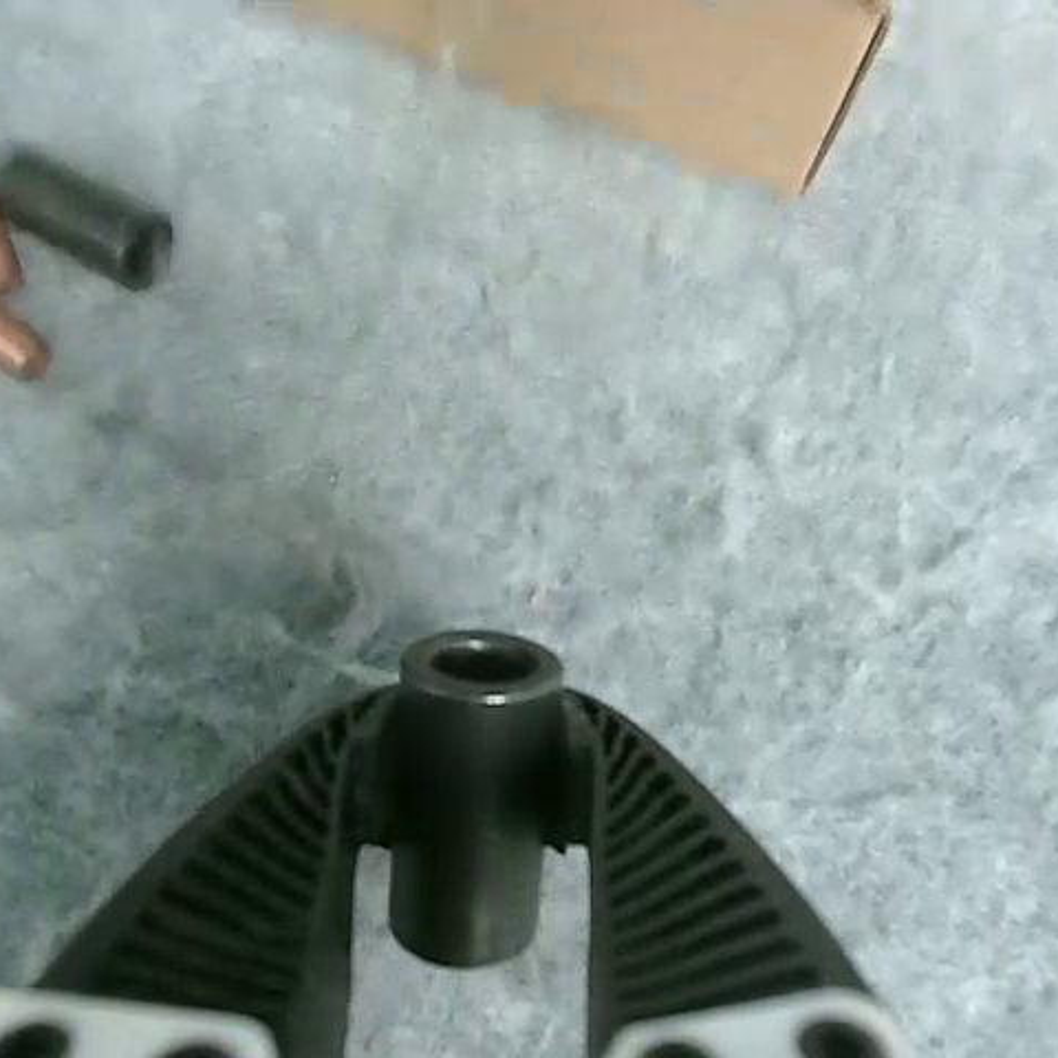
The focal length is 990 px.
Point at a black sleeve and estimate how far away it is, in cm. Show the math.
Location: (468, 849)
Edge pixels: (474, 967), (485, 632)
Apparent span = sqrt((485 - 474)**2 + (967 - 632)**2) = 335 px
Real span ~ 3.8 cm
Depth = focal length * real span / apparent span = 990 * 3.8 / 335 = 11.2 cm
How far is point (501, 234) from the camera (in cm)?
22.8
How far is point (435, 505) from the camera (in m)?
0.20
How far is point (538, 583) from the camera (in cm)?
19.4
